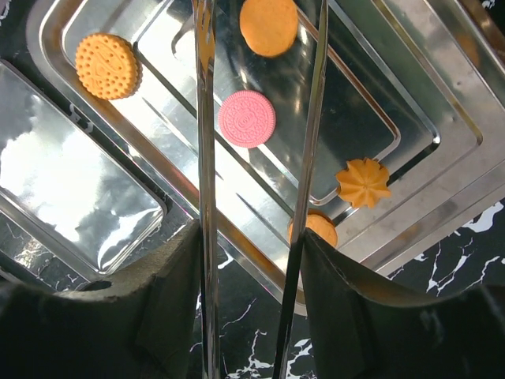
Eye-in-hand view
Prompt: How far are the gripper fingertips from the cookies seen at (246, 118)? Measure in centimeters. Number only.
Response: 11.9

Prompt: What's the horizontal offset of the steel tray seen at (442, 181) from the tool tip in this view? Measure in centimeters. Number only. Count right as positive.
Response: +15.4

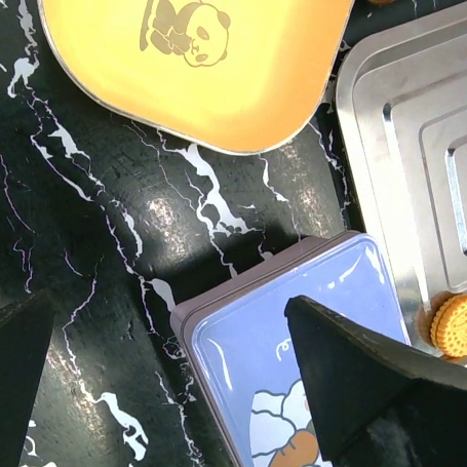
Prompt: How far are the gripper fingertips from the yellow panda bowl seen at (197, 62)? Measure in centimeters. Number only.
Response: 14.0

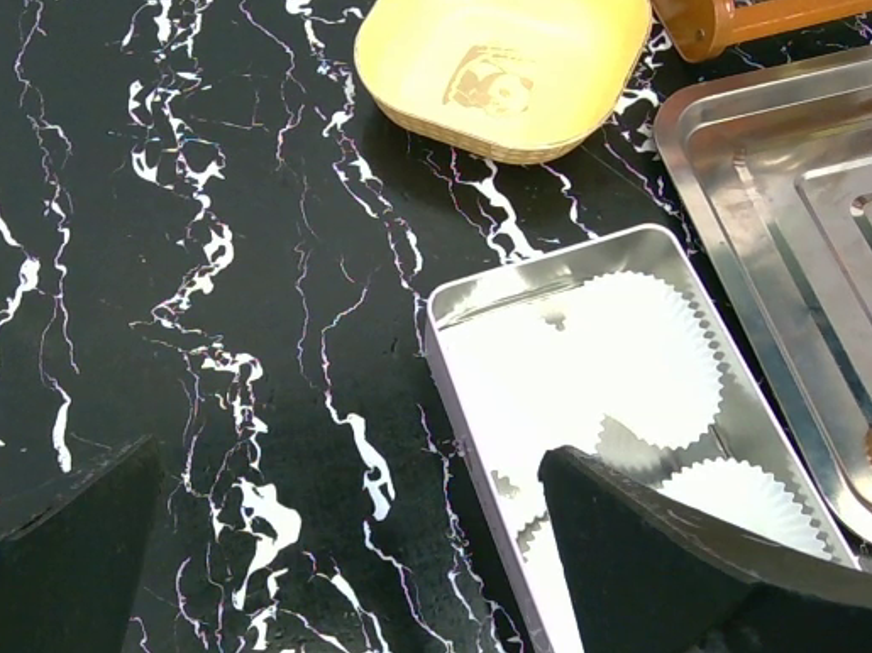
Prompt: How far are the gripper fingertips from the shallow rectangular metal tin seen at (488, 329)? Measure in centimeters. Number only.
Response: 16.3

